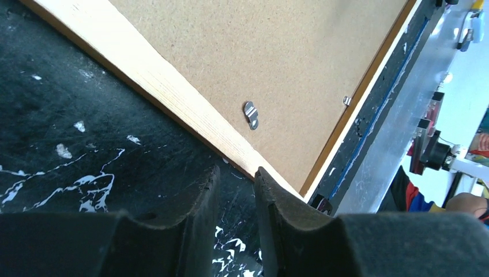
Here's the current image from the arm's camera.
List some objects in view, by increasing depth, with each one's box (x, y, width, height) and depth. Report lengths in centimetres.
1. wooden picture frame: [21, 0, 401, 202]; 8.7 cm
2. small metal clip: [243, 102, 15, 28]; 16.4 cm

